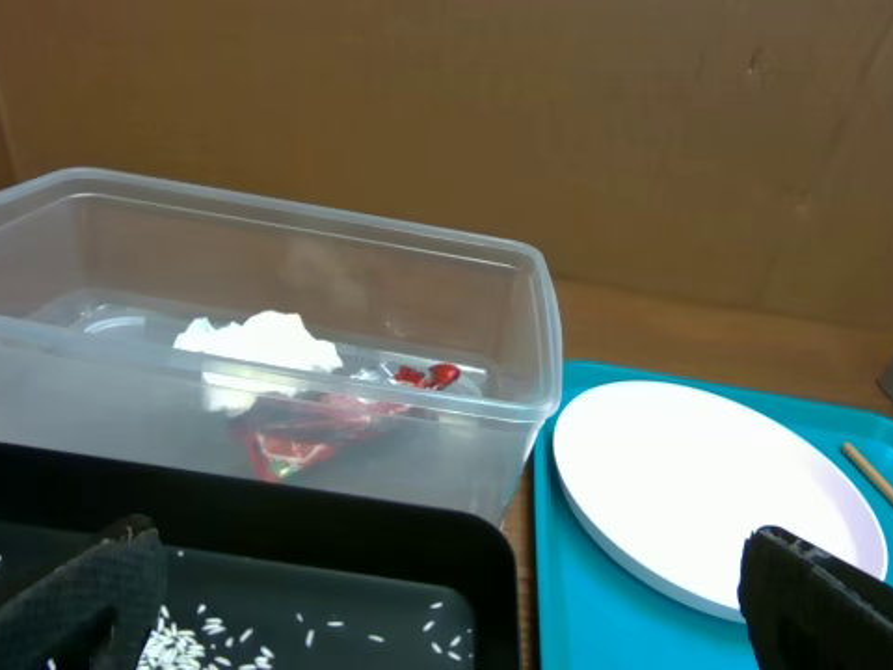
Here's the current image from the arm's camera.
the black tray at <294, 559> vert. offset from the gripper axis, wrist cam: Down by 5.6 inches
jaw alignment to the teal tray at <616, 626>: Right by 3.0 inches; down by 6.7 inches
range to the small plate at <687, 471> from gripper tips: 12.6 inches
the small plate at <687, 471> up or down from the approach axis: Down
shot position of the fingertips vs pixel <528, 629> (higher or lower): Higher
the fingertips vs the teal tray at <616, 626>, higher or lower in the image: Higher
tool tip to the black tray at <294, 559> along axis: 5.2 inches
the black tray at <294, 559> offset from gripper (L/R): Left by 2.9 inches
